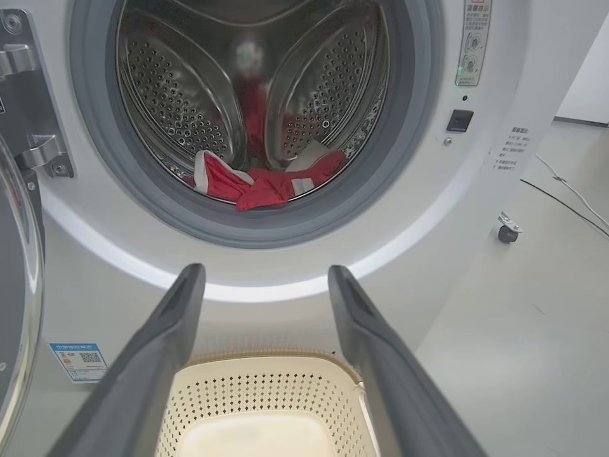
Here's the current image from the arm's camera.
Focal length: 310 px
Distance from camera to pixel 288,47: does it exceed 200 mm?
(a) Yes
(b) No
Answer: a
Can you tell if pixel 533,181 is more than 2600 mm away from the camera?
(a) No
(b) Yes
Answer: a
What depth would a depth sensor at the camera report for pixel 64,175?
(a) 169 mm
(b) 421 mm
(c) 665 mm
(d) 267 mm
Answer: d
